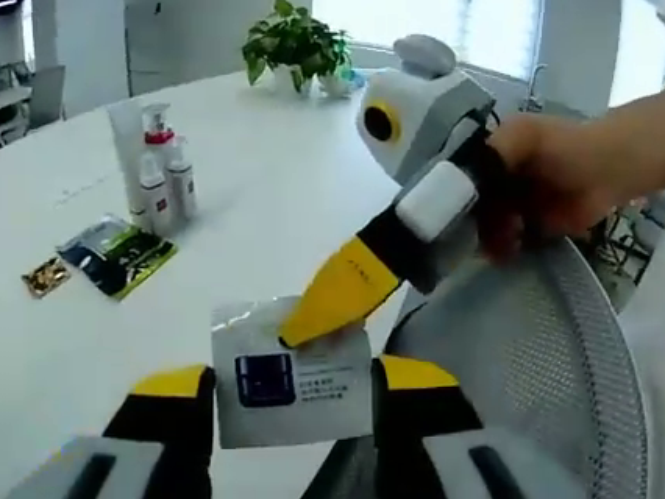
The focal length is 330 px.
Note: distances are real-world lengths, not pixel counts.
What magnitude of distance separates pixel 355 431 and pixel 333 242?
35.3 cm

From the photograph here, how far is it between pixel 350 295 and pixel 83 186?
60.8cm

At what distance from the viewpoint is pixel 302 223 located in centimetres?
48.1

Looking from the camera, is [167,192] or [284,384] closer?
[284,384]

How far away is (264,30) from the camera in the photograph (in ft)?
3.188

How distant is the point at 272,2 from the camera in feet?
6.985

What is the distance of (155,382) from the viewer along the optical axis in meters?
0.086

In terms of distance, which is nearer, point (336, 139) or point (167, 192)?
point (167, 192)

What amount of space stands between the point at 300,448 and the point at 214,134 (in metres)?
0.718

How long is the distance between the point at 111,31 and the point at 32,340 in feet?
10.149

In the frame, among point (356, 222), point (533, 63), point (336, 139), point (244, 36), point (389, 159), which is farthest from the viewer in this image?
point (244, 36)

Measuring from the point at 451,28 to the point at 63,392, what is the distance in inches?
103.44

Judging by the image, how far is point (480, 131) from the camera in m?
0.146

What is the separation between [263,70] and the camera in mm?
1179

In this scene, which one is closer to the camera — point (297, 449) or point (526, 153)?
point (526, 153)

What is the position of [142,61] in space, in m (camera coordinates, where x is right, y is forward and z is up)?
(-2.103, 2.805, 2.093)

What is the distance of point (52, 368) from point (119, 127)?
0.287 meters

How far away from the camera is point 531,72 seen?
177.5 centimetres

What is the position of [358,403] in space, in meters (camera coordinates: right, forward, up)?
(0.011, 0.113, -0.057)

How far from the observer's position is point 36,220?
0.384 m

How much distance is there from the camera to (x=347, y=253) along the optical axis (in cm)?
12.6

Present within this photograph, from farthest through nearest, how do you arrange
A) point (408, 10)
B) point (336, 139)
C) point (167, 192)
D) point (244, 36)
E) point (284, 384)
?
point (244, 36) > point (408, 10) > point (336, 139) > point (167, 192) > point (284, 384)

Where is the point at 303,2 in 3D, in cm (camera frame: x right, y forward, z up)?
(-17.3, 206.8, 194.7)
